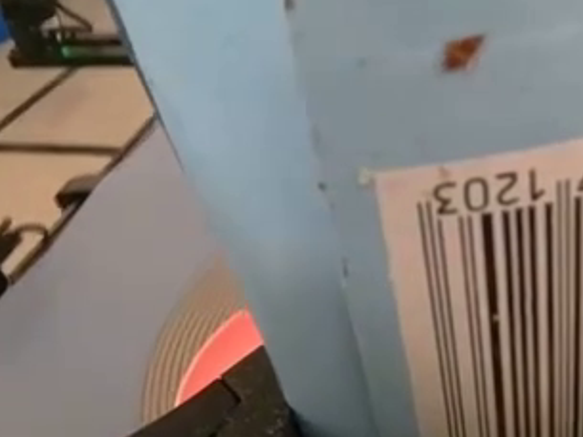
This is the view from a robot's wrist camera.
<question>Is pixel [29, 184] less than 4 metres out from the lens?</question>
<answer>yes</answer>
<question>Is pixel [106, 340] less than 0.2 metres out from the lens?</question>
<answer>no</answer>
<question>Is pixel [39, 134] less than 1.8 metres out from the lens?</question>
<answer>no</answer>
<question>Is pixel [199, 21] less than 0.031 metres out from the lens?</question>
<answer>no</answer>
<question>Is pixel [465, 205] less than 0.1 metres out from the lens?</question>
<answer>yes</answer>
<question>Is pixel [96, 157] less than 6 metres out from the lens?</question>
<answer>yes</answer>
